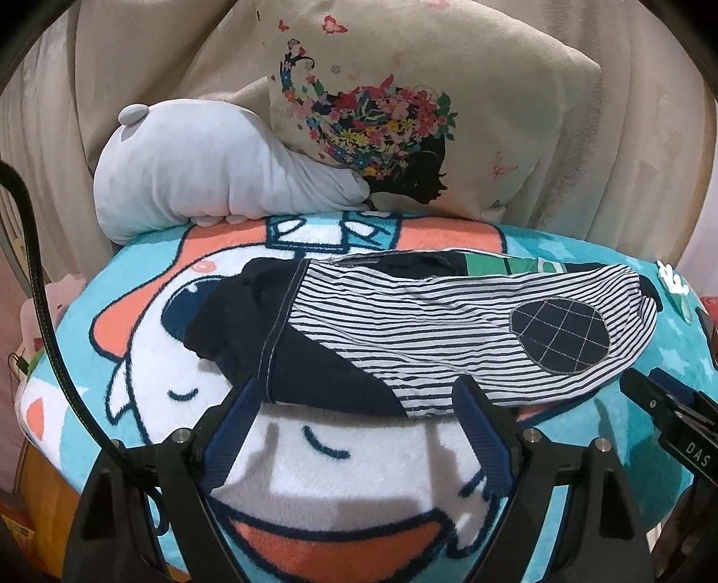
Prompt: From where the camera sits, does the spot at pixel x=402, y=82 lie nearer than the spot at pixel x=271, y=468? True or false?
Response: False.

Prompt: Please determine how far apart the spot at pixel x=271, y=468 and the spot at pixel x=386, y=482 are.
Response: I get 6.6 centimetres.

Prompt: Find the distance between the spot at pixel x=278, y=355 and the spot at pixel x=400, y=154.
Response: Roughly 22.8 centimetres.

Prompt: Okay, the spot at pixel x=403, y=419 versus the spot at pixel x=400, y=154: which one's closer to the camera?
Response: the spot at pixel x=403, y=419

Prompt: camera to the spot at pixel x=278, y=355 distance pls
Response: Approximately 14.3 centimetres.

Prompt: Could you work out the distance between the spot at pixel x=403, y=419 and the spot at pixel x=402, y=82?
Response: About 27.0 centimetres.

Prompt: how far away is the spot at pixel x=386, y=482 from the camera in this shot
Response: Around 12.7 centimetres.

